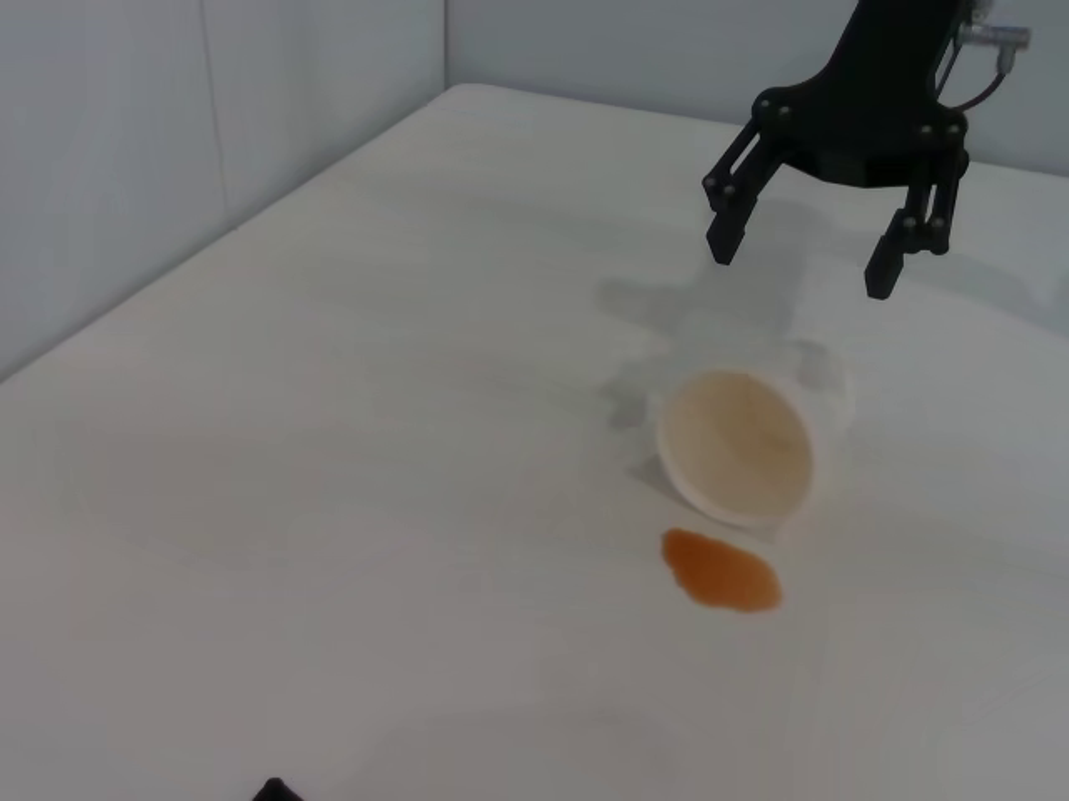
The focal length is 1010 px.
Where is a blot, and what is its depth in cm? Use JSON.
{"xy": [719, 574], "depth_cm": 41.5}
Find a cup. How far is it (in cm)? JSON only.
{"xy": [752, 429], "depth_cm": 43.4}
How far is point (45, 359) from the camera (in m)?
0.509
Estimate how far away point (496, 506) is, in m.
0.440
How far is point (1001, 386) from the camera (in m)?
0.560
